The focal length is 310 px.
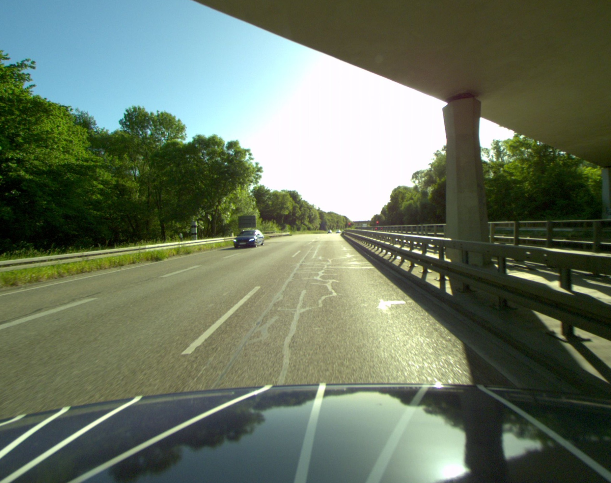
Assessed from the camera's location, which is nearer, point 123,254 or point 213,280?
point 213,280

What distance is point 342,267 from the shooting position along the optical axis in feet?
39.7

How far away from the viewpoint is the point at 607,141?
50.1 ft

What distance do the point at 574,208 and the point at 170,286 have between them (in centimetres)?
3872

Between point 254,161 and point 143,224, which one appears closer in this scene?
point 254,161

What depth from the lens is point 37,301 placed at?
815cm

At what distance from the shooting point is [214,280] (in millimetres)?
9989

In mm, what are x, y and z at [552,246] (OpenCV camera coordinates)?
(6085, 134, 7200)

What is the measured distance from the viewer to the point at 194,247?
70.9 feet

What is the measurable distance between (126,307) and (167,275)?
15.8 ft

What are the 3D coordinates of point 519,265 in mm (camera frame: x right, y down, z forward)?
(2907, 327, 4001)

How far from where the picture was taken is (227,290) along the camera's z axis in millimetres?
8479

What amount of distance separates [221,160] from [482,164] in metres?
33.0

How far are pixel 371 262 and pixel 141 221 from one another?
2066 inches

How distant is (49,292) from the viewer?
940 cm

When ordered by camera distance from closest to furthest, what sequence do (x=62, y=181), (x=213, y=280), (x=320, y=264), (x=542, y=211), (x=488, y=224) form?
(x=488, y=224) < (x=213, y=280) < (x=320, y=264) < (x=62, y=181) < (x=542, y=211)

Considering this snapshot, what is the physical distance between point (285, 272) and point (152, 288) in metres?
4.23

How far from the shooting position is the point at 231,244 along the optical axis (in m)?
28.8

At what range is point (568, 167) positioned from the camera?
3785cm

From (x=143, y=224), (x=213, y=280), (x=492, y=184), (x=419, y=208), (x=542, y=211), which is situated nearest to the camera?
(x=213, y=280)

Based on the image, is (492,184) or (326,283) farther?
(492,184)

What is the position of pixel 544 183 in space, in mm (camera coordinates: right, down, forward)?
(25250, -6134, 30742)

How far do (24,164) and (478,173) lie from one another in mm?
28273
